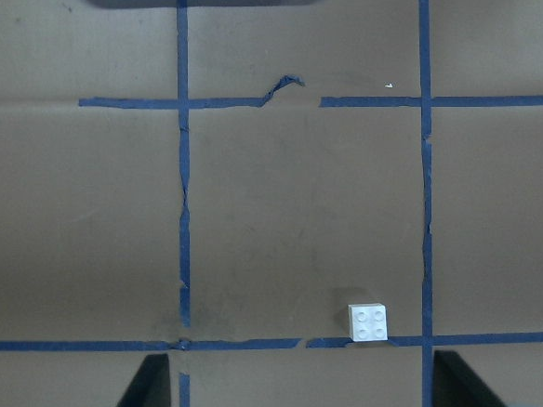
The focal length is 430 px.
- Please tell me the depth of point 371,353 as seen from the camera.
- Roughly 0.426 m.
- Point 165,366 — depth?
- Close to 0.138 m.
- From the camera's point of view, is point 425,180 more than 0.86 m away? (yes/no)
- no
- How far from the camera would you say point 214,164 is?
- It's roughly 0.424 m from the lens.
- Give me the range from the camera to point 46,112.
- Its depth is about 0.420 m.
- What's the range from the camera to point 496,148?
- Estimated at 0.430 m.
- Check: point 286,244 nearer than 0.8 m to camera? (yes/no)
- yes
